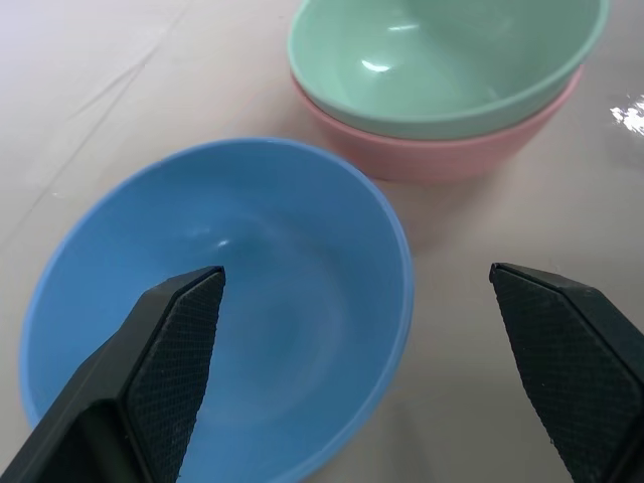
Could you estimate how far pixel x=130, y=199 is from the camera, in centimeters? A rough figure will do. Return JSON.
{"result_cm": 17}

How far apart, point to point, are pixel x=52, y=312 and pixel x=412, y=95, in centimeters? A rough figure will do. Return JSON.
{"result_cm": 19}

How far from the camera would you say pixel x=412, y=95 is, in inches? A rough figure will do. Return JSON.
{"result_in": 8}

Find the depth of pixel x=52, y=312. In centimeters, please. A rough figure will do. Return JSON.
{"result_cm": 15}

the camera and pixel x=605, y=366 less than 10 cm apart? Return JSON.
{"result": true}

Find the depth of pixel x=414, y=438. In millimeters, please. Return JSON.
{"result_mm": 127}

